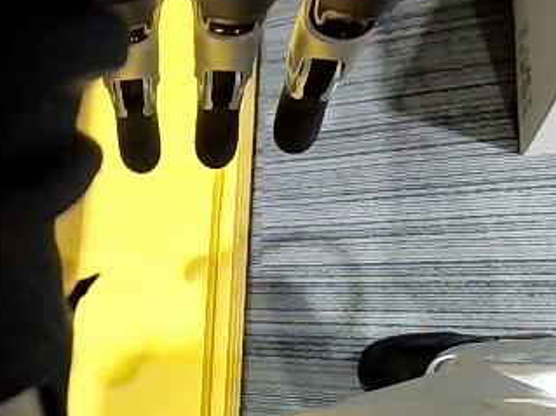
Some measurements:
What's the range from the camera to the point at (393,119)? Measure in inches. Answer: Maybe 24 in.
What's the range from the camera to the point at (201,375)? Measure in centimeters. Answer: About 44 cm from the camera.
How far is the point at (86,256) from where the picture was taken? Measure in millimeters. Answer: Somewhere near 451 mm.
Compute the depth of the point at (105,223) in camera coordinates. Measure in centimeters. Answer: Roughly 46 cm from the viewpoint.
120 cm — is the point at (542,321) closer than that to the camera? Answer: Yes
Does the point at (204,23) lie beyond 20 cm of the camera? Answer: No
